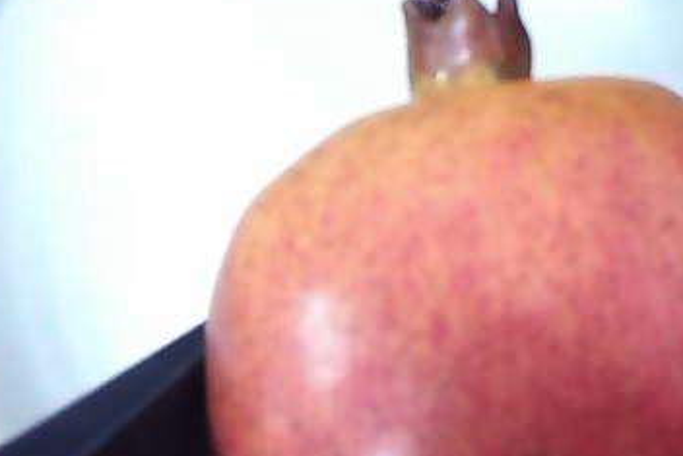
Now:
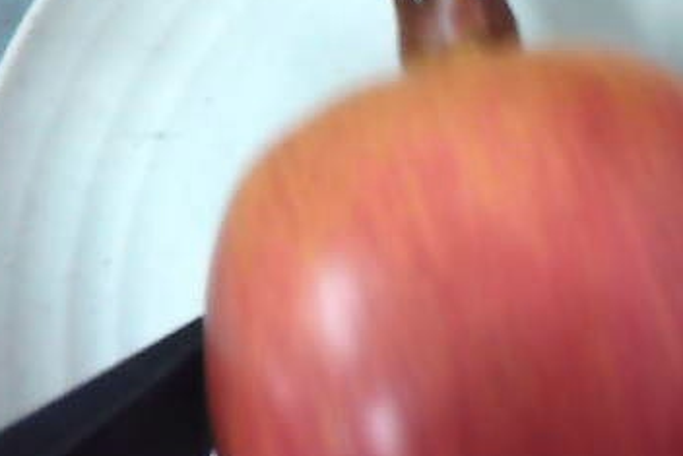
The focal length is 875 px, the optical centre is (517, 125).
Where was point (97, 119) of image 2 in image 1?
[30, 129]
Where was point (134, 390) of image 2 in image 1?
on the gripper
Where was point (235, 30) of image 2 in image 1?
[116, 56]
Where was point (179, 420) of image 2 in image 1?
on the gripper
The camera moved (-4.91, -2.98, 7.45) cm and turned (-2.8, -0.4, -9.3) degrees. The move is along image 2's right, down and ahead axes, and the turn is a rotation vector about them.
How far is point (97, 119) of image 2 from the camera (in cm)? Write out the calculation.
Match in image 1: (30, 129)
Lens distortion: small
Corrected for the turn = (30, 129) rotated by (2.8, 0.4, 9.3) degrees = (46, 8)
Shift in y = 8 - 119 = -111 px
Pixels from centre = 8 - 125 = -117 px
Depth = (focal length × move down - pixels from centre × move ahead) / shift = (875 × (-2.98) - (-117) × 7.45) / (-111) = (-2607.5 - (-871.65)) / (-111) = -1735.85 / (-111) = 15.6 cm
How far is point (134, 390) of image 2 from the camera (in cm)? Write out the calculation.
Match in image 1: it moves with the camera, so can't triangulate
Depth by eye ≈ 9.8 cm
